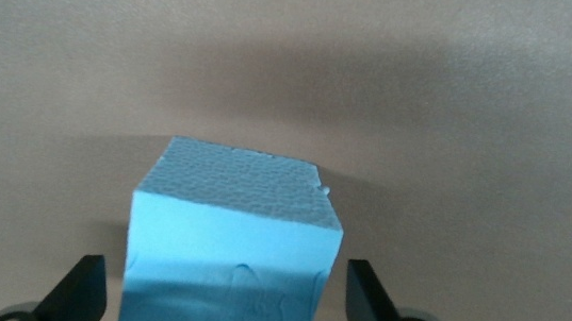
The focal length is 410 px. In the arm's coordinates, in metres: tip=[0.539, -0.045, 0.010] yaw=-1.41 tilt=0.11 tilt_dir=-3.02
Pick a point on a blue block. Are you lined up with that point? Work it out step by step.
Blue block: pixel (228, 272)
Going straight down, the gripper lands at: (226, 283)
Gap right in the image: about 0.005 m
Gap up in the image: about 0.029 m
Image right, in the arm's axes = (cos(yaw), sin(yaw)) = (cos(-1.41), sin(-1.41)) = (0.160, -0.987)
Image up, in the arm's axes = (-sin(yaw), cos(yaw)) = (0.987, 0.160)
Move = gap right * image right + gap up * image up = 0.005 * (0.160, -0.987) + 0.029 * (0.987, 0.160) = (0.029, 0.000) m
Target = tip + move = (0.539, -0.045) + (0.029, 0.000) = (0.568, -0.045) m
Distance to move = sqrt(0.029^2 + 0.000^2) = 0.029 m
Lined up (within 0.02 m)? 0.029 >= 0.02, so no
